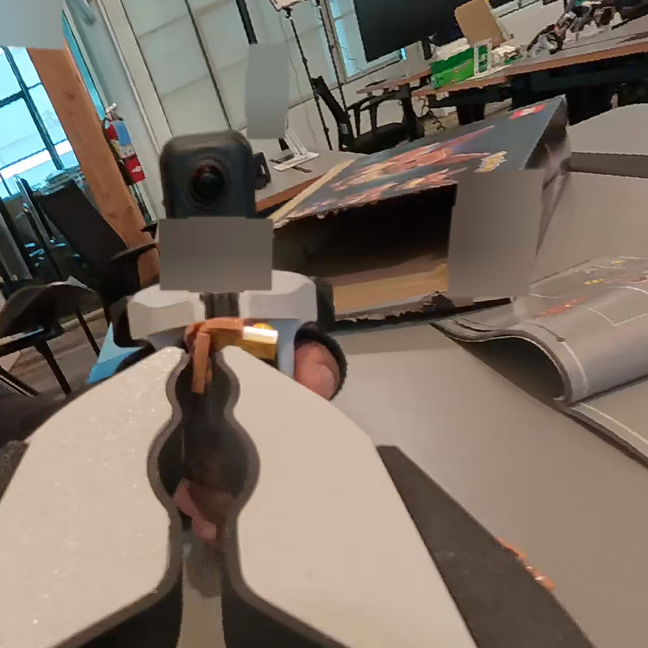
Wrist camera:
Q: Which of the grey tabletop at column 477, row 449 and the torn printed cardboard box at column 404, row 224 is the camera farther from?
A: torn printed cardboard box
Q: Let me know the depth of the point at column 589, row 464. [centimeters] Leave out the unit.
A: 27.7
Q: Checking: how far is the point at column 388, row 337 from my camera right now, in centimeters? Leave out the unit.
A: 45.6
